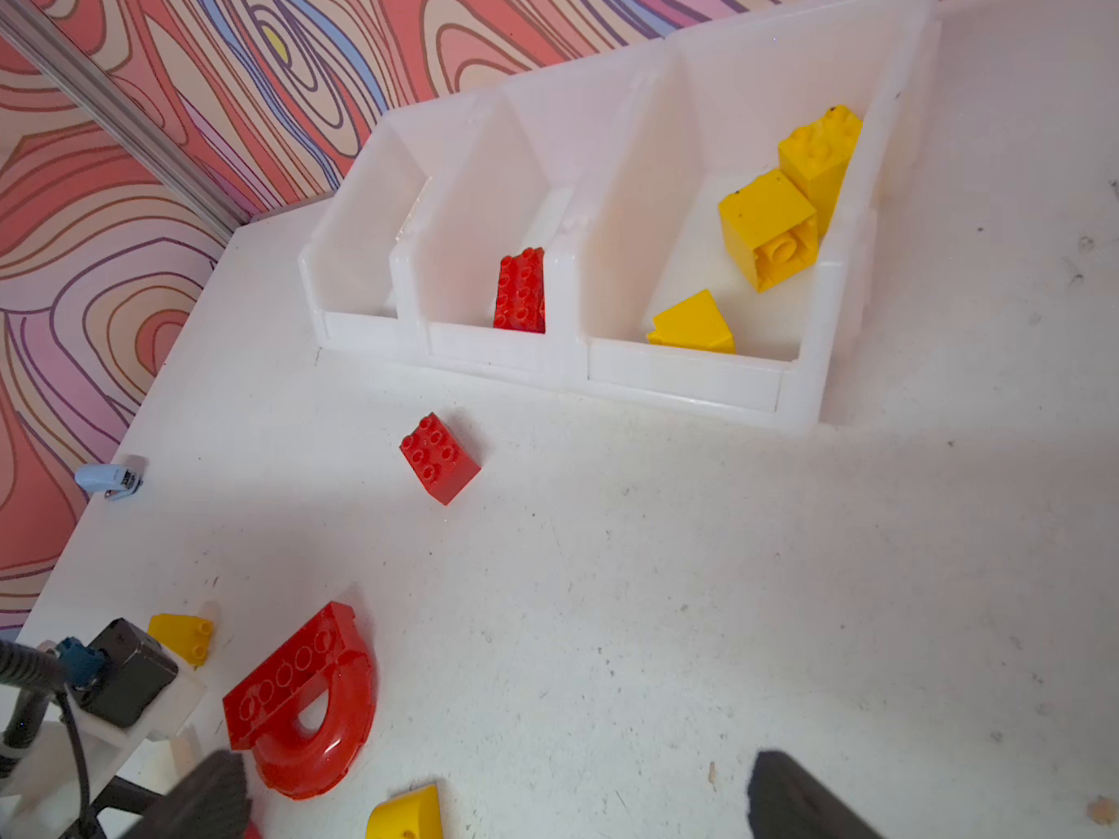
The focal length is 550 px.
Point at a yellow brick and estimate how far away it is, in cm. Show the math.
Position in the image: (768, 215)
Endpoints: (746, 187), (796, 271)
Apparent size = sqrt((796 - 746)^2 + (271 - 187)^2) = 98 px
Physical size: about 4.8 cm
Distance = focal length * physical size / apparent size = 550 * 4.8 / 98 = 26.9 cm
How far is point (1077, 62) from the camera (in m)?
0.26
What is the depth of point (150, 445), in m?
0.61
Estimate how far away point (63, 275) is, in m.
0.64
